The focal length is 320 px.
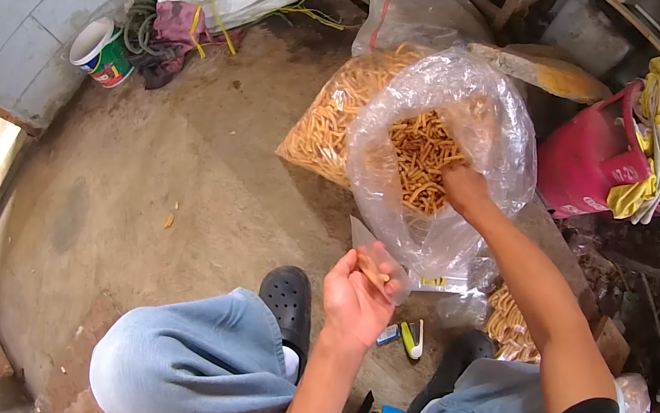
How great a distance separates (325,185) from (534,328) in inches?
20.64

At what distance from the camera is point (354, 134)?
18.62 inches

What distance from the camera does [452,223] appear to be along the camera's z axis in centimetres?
60.0

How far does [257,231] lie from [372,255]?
0.40 metres

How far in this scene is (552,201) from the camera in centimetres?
68.5

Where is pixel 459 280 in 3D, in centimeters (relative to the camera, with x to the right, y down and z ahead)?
(29.0, 16.1, 65.2)

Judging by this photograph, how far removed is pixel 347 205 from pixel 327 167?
0.12 meters

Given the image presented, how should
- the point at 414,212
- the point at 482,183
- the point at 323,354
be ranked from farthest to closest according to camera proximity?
the point at 414,212 > the point at 482,183 > the point at 323,354

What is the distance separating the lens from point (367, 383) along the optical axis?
2.086 feet

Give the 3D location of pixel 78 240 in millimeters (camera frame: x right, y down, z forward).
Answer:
(-782, 83, 749)

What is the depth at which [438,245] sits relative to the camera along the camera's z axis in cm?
57.7

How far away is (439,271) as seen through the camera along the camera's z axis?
0.54m

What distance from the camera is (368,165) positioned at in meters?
0.54

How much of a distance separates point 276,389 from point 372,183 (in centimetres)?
32.5

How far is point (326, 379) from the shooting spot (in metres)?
0.31

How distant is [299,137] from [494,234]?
420 mm

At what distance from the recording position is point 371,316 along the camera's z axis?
340 mm

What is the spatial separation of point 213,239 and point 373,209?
41.5 cm

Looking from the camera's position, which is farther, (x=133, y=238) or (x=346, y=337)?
(x=133, y=238)

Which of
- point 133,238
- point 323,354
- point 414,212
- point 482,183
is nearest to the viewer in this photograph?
point 323,354

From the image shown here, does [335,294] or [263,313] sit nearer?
[335,294]

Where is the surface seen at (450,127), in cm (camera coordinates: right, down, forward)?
(22.9, -15.5, 56.6)

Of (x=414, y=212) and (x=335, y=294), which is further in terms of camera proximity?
(x=414, y=212)
